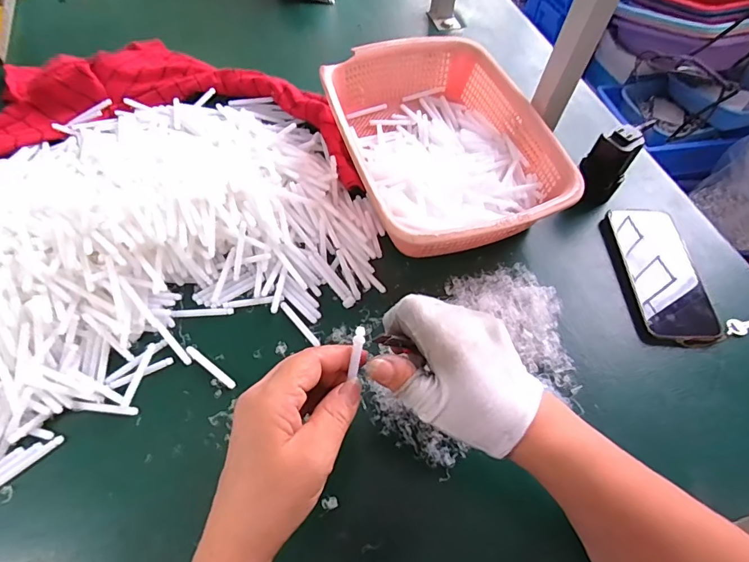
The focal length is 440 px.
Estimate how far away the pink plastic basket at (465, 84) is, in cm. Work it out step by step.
Edge pixels: (395, 40), (497, 242)
Physical size parallel to the image plane ≈ 26.4 cm
Size in the image = √((497 − 395)² + (242 − 40)²) = 226 px
Distance = focal length × physical size / size in the image = 440 × 26.4 / 226 = 51.4 cm
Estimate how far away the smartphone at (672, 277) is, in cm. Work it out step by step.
Edge pixels: (633, 209), (691, 344)
Physical size parallel to the image plane ≈ 15.7 cm
Size in the image = √((691 − 633)² + (344 − 209)²) = 147 px
Distance = focal length × physical size / size in the image = 440 × 15.7 / 147 = 47.0 cm
